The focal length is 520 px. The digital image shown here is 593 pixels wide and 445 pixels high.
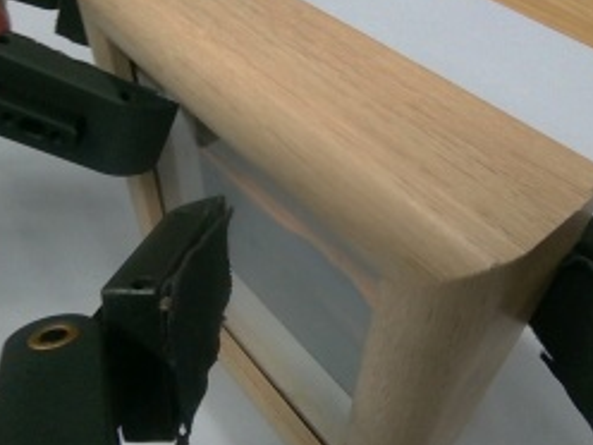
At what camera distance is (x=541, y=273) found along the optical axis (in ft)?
0.223

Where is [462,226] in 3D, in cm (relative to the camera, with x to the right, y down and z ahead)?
(1.9, 0.0, 5.8)

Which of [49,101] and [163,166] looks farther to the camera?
[163,166]

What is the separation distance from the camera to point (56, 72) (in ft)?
0.370

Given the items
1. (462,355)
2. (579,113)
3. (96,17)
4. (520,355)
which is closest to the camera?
(462,355)

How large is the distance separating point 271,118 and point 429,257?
31 mm

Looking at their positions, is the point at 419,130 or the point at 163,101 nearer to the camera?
the point at 419,130

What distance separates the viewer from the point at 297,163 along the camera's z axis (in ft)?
0.230

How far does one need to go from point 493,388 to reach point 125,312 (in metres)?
0.143

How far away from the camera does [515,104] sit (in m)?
0.264

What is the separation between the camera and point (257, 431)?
169 mm

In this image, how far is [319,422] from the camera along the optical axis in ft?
0.380

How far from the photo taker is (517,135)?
71 millimetres

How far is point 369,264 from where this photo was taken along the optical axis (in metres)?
0.067

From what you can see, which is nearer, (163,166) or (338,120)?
(338,120)

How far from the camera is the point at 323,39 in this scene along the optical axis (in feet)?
0.294

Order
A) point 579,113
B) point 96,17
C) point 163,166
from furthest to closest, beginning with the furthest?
point 579,113 → point 163,166 → point 96,17

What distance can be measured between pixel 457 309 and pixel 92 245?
19.5 cm

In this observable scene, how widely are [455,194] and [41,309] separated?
7.40 inches

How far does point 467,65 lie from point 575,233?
0.244 m

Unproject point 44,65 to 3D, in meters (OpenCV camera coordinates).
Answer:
(-0.054, -0.033, 0.112)

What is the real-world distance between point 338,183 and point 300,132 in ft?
0.034

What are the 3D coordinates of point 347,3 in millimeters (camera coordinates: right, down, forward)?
(34, -145, 339)
